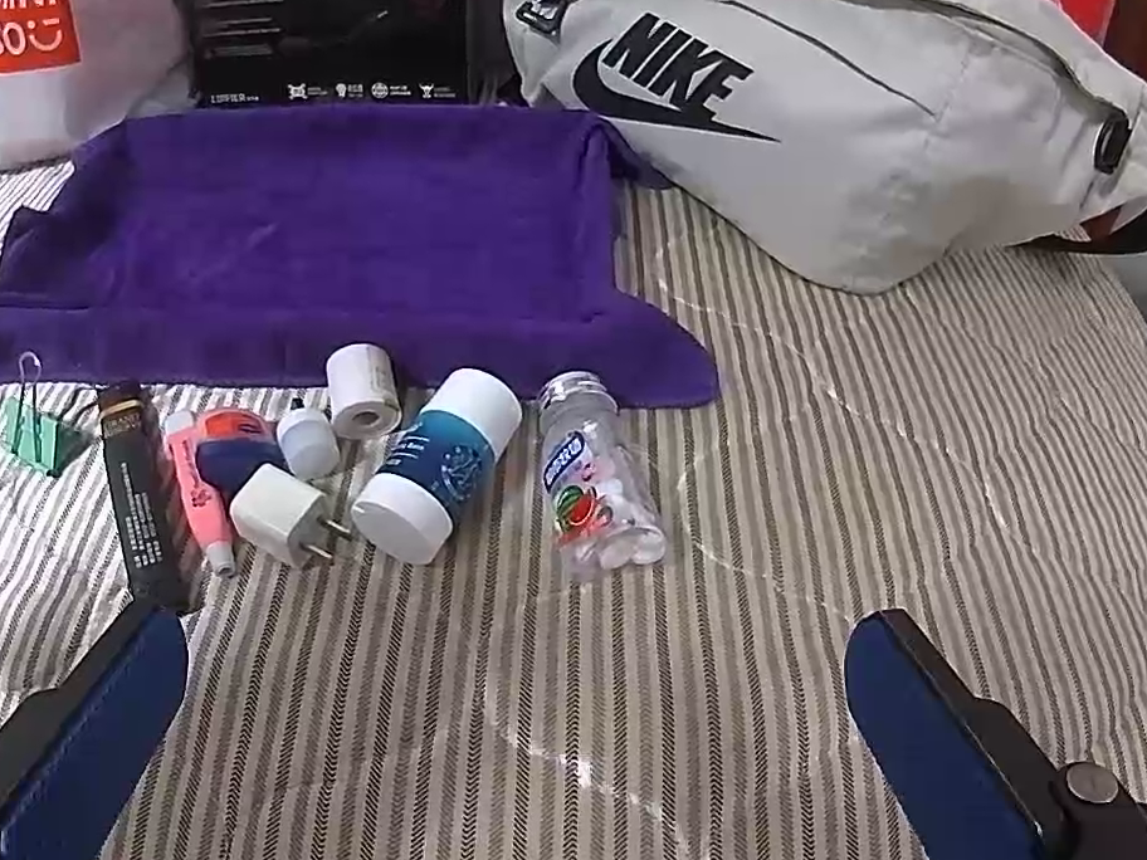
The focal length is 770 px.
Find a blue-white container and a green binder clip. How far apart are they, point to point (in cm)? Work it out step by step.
Blue-white container: pixel (435, 467), depth ≈ 28.0 cm
Green binder clip: pixel (44, 444), depth ≈ 31.2 cm
Offset across the image ≈ 19.1 cm
Depth offset = 31.2 − 28.0 = 3.2 cm
Total distance = √(offset across the image² + depth offset²) = √(19.1² + 3.2²) = 19.4 cm
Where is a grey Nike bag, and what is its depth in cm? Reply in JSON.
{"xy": [799, 47], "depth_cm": 34.9}
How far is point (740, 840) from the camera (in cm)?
21.4
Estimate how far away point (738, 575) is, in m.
0.287
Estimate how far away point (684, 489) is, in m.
0.315
